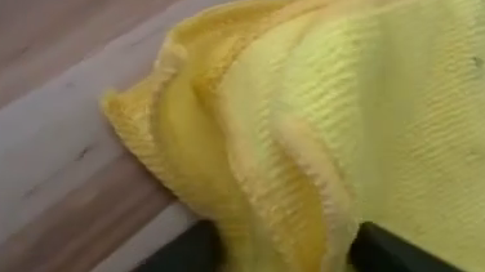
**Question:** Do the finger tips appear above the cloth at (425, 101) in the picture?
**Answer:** no

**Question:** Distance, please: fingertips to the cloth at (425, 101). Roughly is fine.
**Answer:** 5 cm

